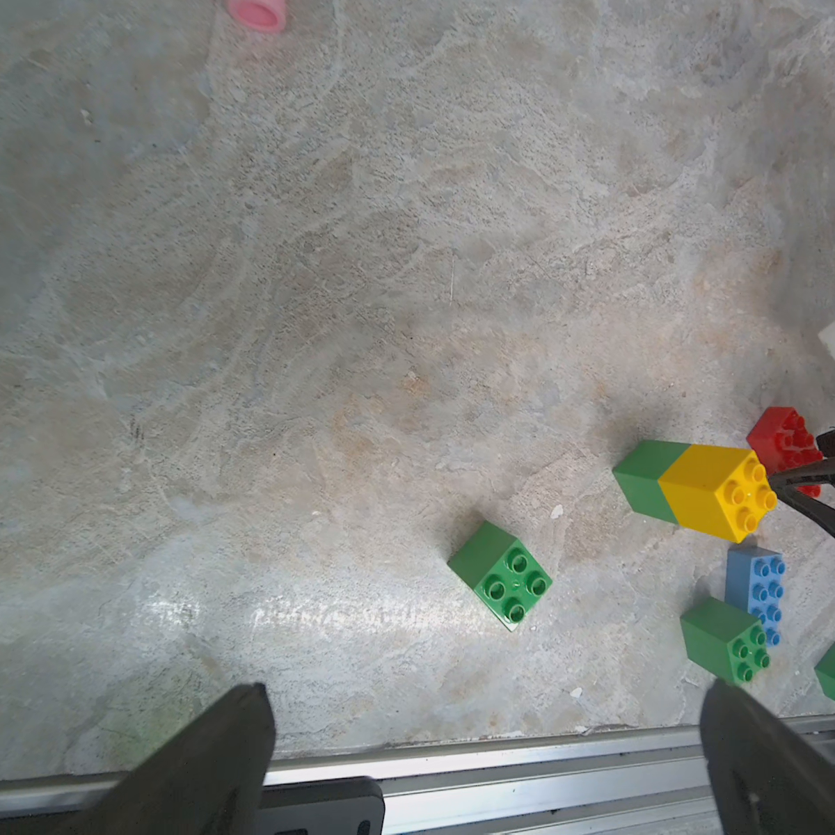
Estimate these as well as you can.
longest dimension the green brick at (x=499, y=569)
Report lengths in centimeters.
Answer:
~4.3 centimeters
